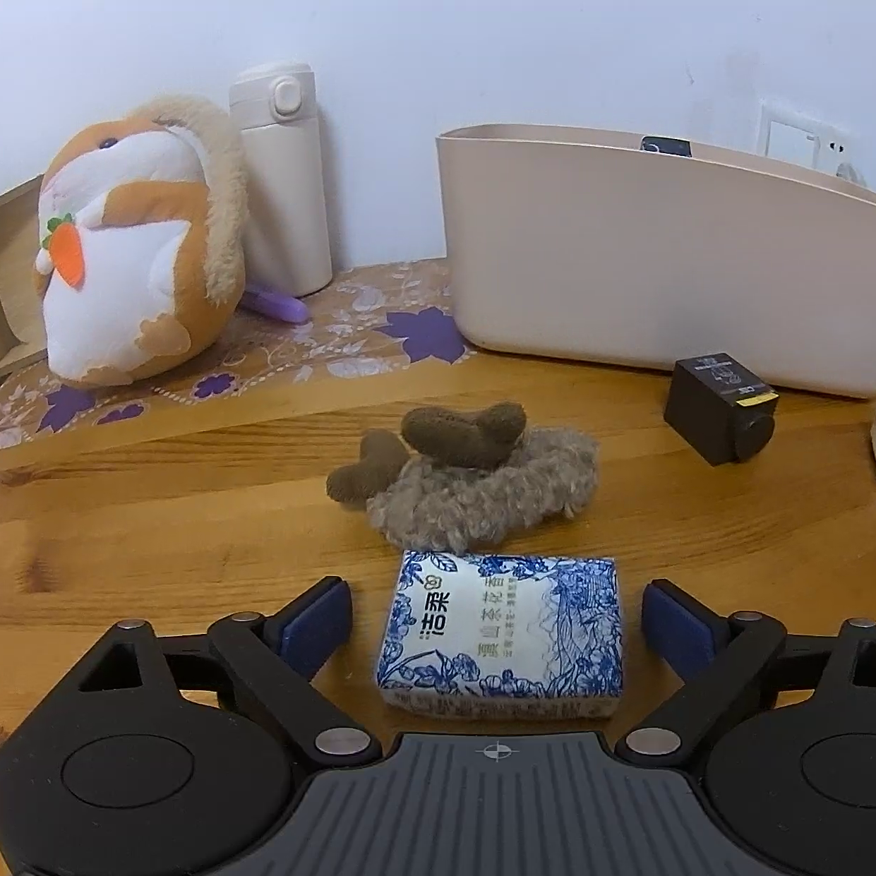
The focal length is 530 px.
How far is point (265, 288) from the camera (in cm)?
34.0
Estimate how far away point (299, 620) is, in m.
0.107
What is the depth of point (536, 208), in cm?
21.8
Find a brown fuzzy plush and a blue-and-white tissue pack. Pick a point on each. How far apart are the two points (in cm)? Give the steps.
Brown fuzzy plush: pixel (472, 474), depth ≈ 17.5 cm
Blue-and-white tissue pack: pixel (504, 632), depth ≈ 12.9 cm
Difference across the image ≈ 4.0 cm
Depth difference = 17.5 - 12.9 = 4.6 cm
Distance = √(difference across the image² + depth difference²) = √(4.0² + 4.6²) = 6.1 cm
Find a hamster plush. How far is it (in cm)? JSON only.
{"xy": [133, 241], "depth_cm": 20.6}
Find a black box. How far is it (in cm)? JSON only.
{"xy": [719, 410], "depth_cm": 20.4}
